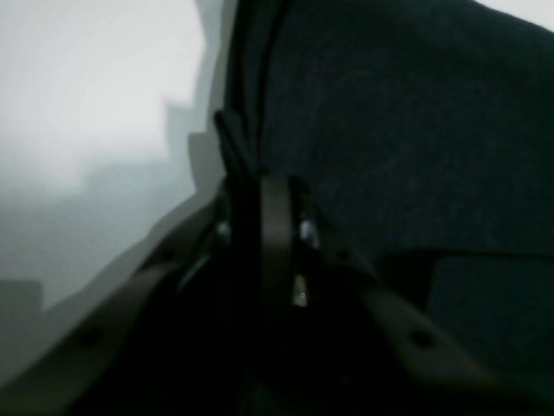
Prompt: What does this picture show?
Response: It shows a close view of dark, folded fabric on a pale surface, with a blurry dark gripper at the bottom.

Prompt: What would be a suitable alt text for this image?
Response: Close-up of a dark gripper at the edge of folded black fabric.

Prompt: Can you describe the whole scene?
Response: Dark, nearly black cloth fills most of the right side of the view, with folds and a raised edge running down near the middle. A pale surface with soft grey shadows is visible on the left. Blurry dark gripper parts reach in from the bottom, overlapping the cloth.

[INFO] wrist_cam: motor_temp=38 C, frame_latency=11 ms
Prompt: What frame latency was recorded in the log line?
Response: 11 ms

Prompt: Please report the distance between the lens and the point at (461, 125).
Response: 14.1 centimeters

